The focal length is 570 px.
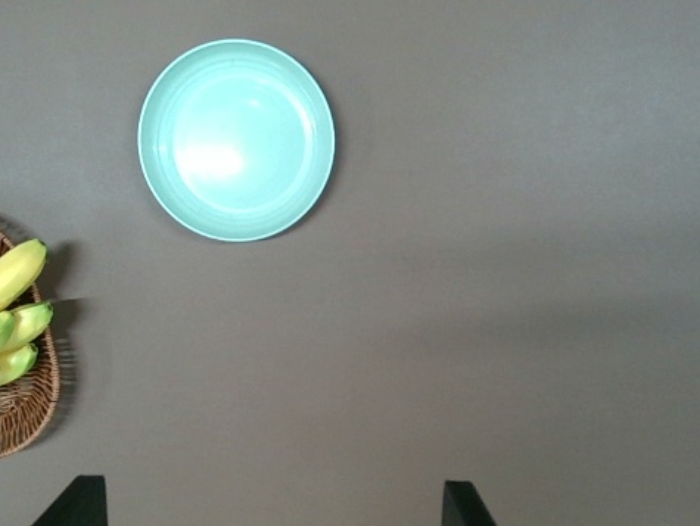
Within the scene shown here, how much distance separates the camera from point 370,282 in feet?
2.049

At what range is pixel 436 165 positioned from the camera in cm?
61.4

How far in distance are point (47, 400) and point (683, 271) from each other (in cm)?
70.7

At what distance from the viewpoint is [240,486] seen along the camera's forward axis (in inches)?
25.37

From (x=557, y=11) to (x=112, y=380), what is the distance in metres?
0.614

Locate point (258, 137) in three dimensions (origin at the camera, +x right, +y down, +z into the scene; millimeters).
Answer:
(-95, -129, 595)

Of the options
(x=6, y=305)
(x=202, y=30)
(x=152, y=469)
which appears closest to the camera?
(x=6, y=305)

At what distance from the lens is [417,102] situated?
606 millimetres

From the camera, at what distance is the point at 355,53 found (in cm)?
59.7

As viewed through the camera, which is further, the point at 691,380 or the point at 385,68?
the point at 691,380

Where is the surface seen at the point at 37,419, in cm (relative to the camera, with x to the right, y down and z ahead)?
(-34.5, 17.2, 59.6)

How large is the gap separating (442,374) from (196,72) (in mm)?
415

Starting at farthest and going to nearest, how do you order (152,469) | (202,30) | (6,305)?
(152,469)
(202,30)
(6,305)

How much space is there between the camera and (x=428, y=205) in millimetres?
618

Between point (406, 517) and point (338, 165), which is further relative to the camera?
point (406, 517)

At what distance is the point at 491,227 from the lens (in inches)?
24.60

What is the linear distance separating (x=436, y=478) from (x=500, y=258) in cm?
26.2

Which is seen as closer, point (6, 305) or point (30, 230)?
point (6, 305)

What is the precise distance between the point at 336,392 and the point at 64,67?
0.452 meters

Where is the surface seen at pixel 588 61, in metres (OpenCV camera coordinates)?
(0.243, -0.205, 0.611)

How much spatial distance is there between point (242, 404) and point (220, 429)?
0.040m

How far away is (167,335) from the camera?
0.619 m

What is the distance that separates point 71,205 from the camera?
1.962 feet
